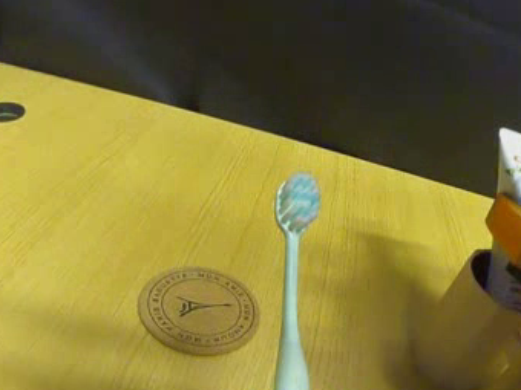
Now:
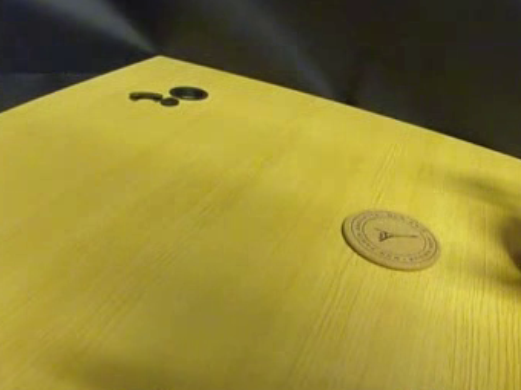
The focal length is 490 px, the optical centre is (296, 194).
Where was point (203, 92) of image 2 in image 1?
[19, 109]
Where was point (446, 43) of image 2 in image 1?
[293, 41]
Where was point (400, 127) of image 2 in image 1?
[244, 137]
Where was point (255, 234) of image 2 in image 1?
[31, 313]
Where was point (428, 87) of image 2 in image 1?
[274, 91]
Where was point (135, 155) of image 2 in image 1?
out of view
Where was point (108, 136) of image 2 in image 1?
out of view
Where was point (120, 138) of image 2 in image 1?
out of view
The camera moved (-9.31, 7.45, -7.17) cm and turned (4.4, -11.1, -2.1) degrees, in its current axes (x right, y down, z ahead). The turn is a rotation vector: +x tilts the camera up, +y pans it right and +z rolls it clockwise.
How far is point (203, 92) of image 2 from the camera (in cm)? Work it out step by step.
In image 1: (19, 109)
Lens distortion: too large to triangulate
Estimated depth ≈ 64.3 cm
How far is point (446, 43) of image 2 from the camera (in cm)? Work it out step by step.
In image 1: (293, 41)
Lens distortion: too large to triangulate
Estimated depth ≈ 60.5 cm
